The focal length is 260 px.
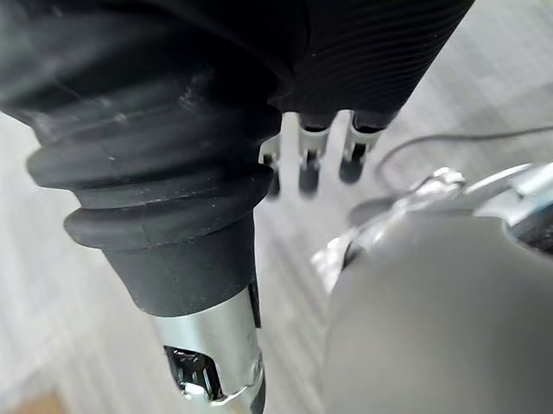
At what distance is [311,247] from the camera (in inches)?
23.01

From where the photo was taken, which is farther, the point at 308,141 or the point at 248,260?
the point at 308,141

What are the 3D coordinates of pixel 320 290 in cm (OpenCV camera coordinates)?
(11.2, 16.3, 58.2)

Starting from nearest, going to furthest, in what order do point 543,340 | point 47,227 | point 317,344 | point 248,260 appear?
point 248,260 → point 543,340 → point 317,344 → point 47,227

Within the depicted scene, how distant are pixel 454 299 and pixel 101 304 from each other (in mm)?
893

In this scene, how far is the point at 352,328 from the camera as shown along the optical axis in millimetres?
144

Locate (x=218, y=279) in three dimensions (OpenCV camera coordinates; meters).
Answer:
(-0.014, 0.017, 0.071)

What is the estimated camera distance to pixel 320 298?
1.911 feet

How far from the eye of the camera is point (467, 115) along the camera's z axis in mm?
509

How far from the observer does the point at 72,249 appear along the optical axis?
80.3 cm

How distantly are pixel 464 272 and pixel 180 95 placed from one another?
0.184m

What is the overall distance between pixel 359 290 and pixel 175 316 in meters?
0.118

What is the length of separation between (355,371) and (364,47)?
0.454ft

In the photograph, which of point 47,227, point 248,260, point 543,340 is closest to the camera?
point 248,260

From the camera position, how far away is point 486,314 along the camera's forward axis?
5.34 inches

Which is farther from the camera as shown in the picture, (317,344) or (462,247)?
(317,344)

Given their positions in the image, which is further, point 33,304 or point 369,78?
point 33,304

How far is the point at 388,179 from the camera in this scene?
54.3cm

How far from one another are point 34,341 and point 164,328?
4.006 feet

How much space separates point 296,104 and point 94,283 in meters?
0.900

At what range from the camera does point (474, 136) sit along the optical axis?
50.4 cm

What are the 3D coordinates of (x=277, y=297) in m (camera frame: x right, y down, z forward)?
(0.019, 0.188, 0.606)

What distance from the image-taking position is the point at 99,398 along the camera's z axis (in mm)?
810
